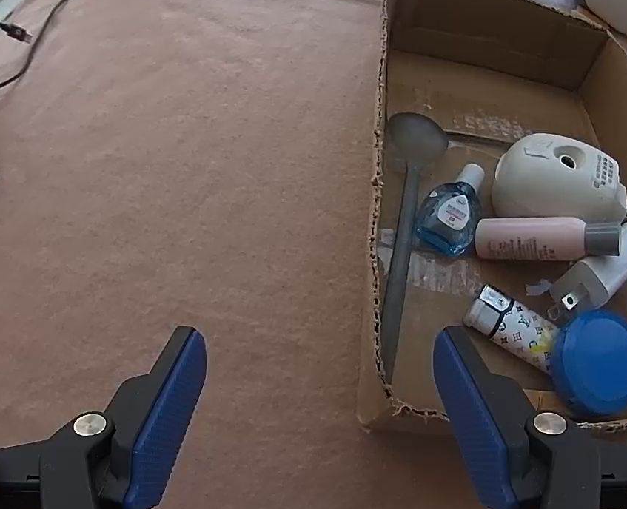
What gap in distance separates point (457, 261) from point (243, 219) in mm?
108

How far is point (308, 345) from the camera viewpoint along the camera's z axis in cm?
19.9

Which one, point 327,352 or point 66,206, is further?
point 66,206

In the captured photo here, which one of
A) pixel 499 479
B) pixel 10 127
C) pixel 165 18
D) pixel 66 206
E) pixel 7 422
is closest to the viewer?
pixel 499 479

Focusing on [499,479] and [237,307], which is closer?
[499,479]

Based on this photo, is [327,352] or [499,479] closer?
[499,479]

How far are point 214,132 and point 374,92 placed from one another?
10.5 cm

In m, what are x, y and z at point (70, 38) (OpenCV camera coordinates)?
(-0.196, -0.168, 0.298)

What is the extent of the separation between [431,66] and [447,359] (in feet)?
0.798

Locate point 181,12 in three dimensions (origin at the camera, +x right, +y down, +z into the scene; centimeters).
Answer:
(-10.6, -19.1, 31.5)

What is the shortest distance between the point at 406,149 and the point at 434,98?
5.1cm

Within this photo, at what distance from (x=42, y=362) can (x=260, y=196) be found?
5.50 inches

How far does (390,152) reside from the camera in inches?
9.65

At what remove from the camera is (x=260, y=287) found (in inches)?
8.30

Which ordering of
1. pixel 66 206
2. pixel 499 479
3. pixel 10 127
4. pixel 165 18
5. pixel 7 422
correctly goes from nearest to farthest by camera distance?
pixel 499 479, pixel 7 422, pixel 66 206, pixel 10 127, pixel 165 18

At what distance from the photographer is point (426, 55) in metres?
0.293

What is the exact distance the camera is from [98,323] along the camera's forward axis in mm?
196

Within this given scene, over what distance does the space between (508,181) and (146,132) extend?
205 millimetres

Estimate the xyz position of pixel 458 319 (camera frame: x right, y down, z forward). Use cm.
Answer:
(6.6, 3.1, 20.1)

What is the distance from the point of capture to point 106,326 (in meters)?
0.196

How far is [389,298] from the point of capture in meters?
0.204

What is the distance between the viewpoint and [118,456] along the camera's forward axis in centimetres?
7.1

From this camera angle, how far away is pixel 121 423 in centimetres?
7.7
